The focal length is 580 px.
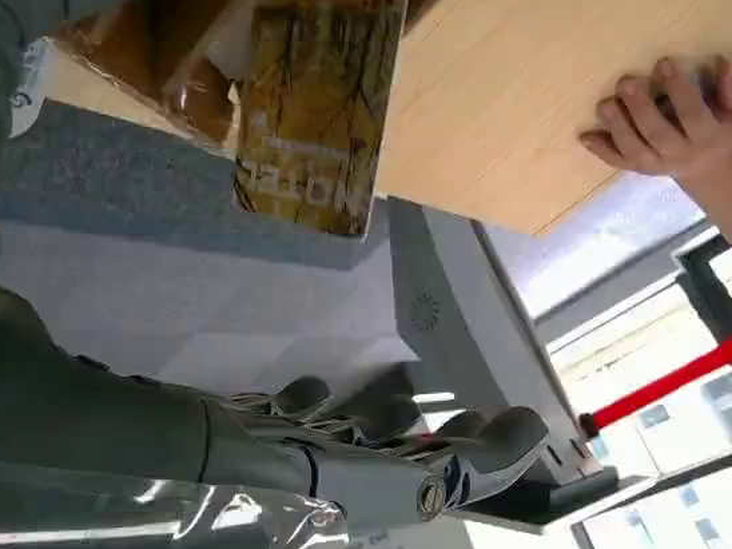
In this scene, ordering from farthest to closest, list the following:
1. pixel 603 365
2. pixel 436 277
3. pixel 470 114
1. pixel 603 365
2. pixel 436 277
3. pixel 470 114

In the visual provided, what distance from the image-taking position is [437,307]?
136.3 centimetres

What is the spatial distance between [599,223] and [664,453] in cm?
169.0

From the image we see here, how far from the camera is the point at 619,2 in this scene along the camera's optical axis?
37.1 centimetres

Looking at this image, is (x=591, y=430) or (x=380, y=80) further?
(x=591, y=430)

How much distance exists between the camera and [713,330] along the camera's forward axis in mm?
3022

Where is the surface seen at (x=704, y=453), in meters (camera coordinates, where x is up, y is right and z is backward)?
(-1.031, 1.949, -3.203)

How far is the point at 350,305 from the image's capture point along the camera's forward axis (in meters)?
2.45

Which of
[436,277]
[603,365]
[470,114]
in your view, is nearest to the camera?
[470,114]

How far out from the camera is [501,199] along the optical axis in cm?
54.3

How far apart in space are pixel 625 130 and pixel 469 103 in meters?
0.15

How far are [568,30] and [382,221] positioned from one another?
1597 mm

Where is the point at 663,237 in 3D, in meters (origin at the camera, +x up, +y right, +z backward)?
(0.202, 1.605, -3.038)

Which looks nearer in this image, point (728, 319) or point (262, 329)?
point (262, 329)

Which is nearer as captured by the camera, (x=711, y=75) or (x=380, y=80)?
(x=380, y=80)

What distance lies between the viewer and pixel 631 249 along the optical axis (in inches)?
119.24

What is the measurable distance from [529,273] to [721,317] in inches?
44.89

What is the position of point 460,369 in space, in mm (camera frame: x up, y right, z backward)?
(-215, 214, -1299)

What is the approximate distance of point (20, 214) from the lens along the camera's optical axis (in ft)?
4.66

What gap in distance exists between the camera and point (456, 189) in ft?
1.63

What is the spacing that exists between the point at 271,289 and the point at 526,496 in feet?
4.17

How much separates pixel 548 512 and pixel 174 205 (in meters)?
1.18

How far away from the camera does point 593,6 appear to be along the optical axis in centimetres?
36.7
